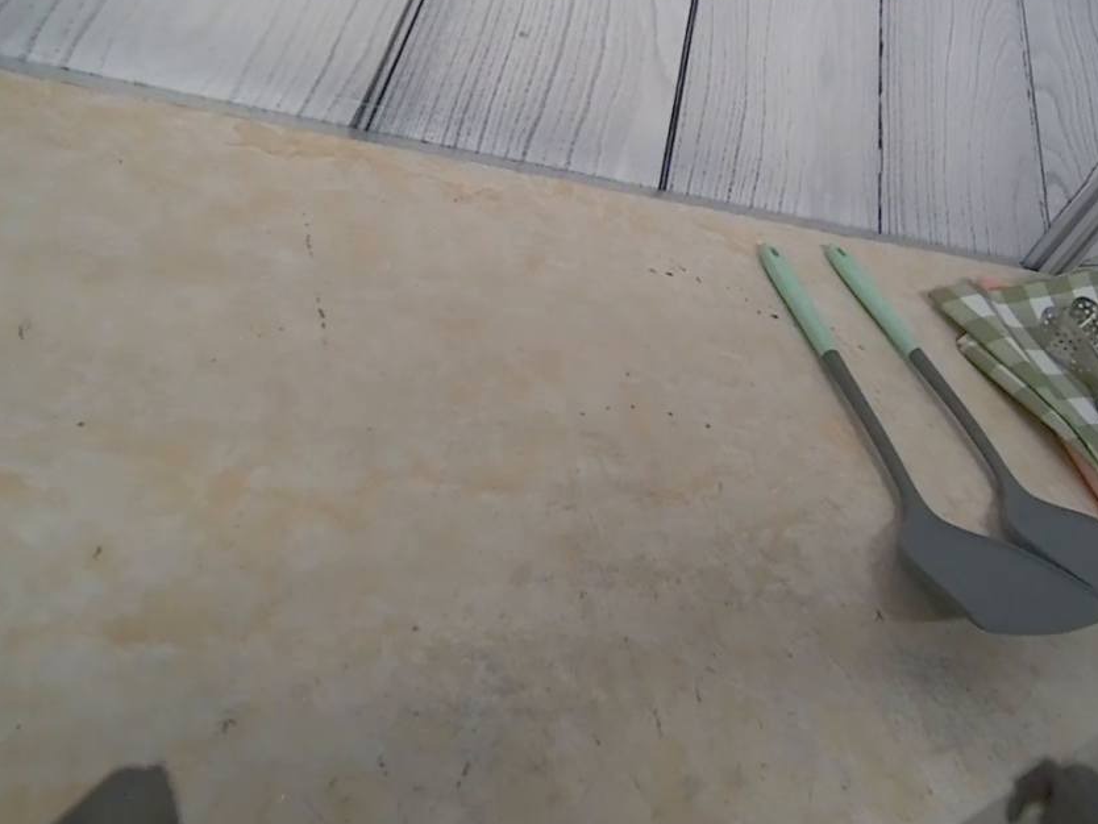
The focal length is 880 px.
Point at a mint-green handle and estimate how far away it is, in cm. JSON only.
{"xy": [848, 269], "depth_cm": 66.8}
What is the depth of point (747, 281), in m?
0.612
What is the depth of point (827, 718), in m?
0.383
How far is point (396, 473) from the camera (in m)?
0.381
